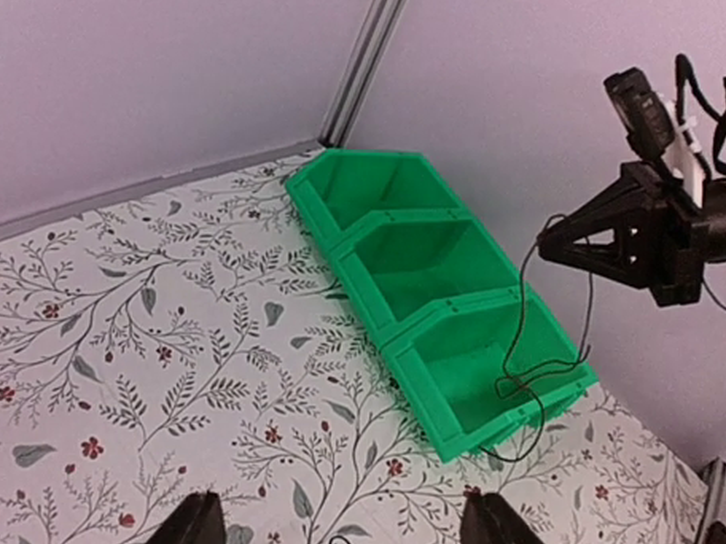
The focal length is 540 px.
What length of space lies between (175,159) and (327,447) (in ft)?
1.261

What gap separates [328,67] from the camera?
706mm

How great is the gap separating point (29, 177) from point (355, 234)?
0.336m

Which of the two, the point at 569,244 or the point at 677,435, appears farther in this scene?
the point at 677,435

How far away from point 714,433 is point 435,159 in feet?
1.773

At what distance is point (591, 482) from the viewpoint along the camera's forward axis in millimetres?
500

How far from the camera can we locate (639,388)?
0.653 meters

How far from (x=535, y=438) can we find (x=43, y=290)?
1.606 ft

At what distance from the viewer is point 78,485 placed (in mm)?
324

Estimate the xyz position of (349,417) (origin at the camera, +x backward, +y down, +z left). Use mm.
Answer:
(-459, 126, 11)

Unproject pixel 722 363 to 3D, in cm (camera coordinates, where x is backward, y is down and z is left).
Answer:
(-57.1, 11.9, -44.7)

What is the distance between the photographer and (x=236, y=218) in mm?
586

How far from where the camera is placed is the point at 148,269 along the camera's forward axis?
1.596ft

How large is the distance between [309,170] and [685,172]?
41.2 centimetres

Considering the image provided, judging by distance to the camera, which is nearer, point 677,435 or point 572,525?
point 572,525

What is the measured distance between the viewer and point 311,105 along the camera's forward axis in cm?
74.2

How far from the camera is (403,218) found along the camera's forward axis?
1.830 ft

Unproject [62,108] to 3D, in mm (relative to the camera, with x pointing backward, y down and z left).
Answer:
(-440, -151, 281)

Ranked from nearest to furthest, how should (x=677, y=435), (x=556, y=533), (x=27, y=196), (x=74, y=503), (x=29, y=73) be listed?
(x=74, y=503), (x=29, y=73), (x=556, y=533), (x=27, y=196), (x=677, y=435)

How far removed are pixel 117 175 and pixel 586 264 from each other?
1.584 feet

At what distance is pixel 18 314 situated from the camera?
1.290 ft

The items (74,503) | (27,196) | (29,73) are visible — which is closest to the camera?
(74,503)

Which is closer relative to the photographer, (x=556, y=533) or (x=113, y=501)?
(x=113, y=501)
